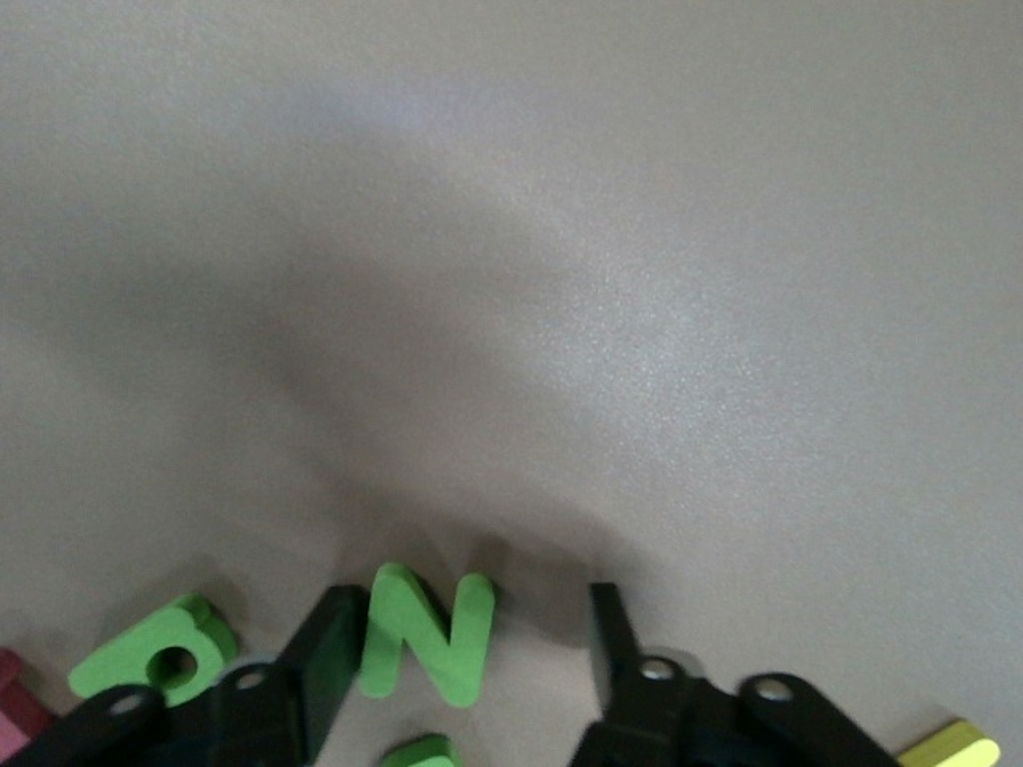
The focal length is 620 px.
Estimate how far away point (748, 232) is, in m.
0.147
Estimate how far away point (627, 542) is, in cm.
15.5
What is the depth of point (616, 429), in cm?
15.1
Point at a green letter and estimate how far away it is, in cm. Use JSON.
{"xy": [403, 615], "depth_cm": 14.5}
